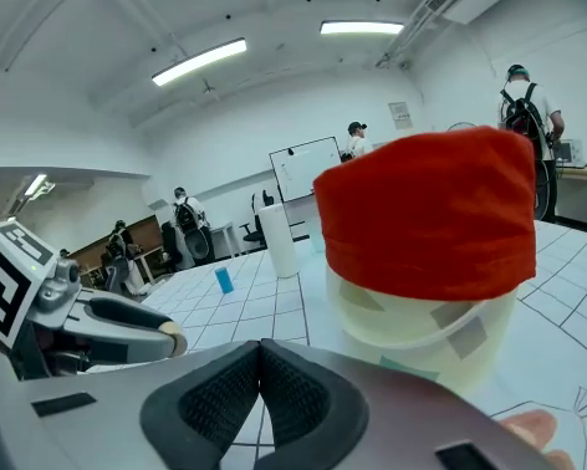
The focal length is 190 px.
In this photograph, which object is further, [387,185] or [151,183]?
[151,183]

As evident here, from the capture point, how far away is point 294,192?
330.7 cm

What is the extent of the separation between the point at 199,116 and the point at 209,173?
3.851 ft

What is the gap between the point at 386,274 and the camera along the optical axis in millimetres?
107

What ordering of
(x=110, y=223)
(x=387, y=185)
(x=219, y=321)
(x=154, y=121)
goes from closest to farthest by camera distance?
(x=387, y=185)
(x=219, y=321)
(x=154, y=121)
(x=110, y=223)

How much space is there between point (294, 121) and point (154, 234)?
3.605 meters

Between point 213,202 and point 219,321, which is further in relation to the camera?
point 213,202

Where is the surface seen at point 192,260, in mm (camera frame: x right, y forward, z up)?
(-2021, 3393, -503)

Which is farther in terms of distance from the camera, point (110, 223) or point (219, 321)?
point (110, 223)

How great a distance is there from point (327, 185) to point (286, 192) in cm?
325.3

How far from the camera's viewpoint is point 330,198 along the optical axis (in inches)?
5.21

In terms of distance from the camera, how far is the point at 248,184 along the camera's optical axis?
3396mm

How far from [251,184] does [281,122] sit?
1280 mm

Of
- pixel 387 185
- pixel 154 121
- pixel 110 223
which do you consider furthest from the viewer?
pixel 110 223

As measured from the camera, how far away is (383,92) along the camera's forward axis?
3198mm

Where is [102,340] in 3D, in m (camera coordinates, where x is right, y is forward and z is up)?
(-0.140, 0.084, -0.078)

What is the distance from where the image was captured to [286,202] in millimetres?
3345

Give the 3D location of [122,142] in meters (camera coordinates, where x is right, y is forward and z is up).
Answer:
(-2.820, 2.240, 1.656)

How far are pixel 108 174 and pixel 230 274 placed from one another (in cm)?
317.9

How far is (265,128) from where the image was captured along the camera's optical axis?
10.471 feet

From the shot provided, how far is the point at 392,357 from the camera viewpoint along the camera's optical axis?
11.7 centimetres

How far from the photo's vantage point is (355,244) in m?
0.121

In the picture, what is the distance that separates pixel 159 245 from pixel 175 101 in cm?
289.3
